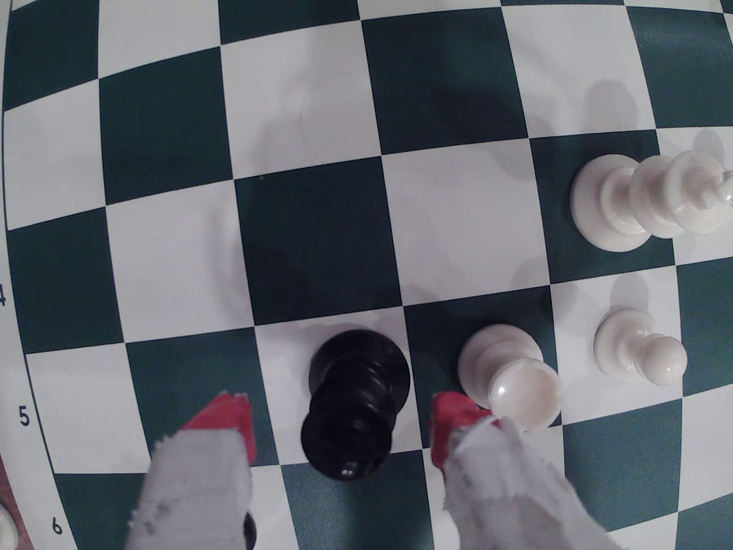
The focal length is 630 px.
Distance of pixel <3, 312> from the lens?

About 15.7 cm.

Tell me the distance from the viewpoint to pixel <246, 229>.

About 15.4 cm.

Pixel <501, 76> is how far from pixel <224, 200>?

About 7.7 cm.

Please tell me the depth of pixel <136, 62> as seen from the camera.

About 15.2 cm.

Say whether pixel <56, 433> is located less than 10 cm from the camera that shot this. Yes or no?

No.

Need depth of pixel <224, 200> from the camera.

About 15.3 cm.

